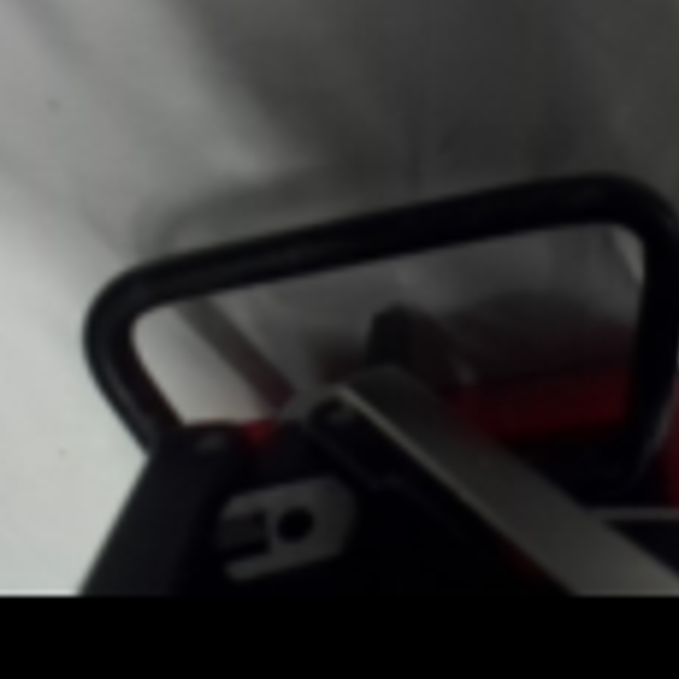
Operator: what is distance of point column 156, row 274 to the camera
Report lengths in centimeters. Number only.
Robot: 13.3
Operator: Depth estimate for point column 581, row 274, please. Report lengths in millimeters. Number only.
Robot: 151
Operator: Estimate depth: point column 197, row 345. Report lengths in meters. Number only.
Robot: 0.170
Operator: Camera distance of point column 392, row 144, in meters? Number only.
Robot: 0.135
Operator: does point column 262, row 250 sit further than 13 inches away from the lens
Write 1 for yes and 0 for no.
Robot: 0
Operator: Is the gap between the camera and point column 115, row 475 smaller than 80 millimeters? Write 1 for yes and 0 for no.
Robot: 0
